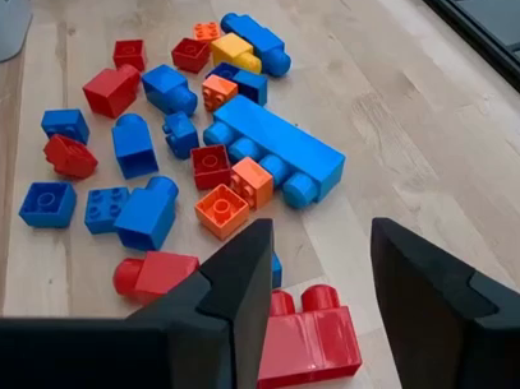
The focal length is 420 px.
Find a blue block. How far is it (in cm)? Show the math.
Position in the image: (47, 205)
Opposite edges: (47, 183), (47, 227)
Apparent size = 227 − 183 = 44 px
Real size ≈ 3.8 cm
Depth = focal length × real size / apparent size = 420 × 3.8 / 44 = 36.3 cm
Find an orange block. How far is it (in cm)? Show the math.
Position in the image: (221, 209)
Opposite edges: (206, 226), (237, 195)
Apparent size = √((237 − 206)² + (226 − 195)²) = 44 px
Real size ≈ 3.6 cm
Depth = focal length × real size / apparent size = 420 × 3.6 / 44 = 34.4 cm
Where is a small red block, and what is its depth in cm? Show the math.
Position in the image: (191, 52)
Opposite edges: (174, 49), (207, 60)
Apparent size = √((207 − 174)² + (60 − 49)²) = 35 px
Real size ≈ 4.0 cm
Depth = focal length × real size / apparent size = 420 × 4.0 / 35 = 48.0 cm
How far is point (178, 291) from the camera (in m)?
0.067
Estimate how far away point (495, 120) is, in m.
0.442
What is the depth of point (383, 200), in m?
0.372
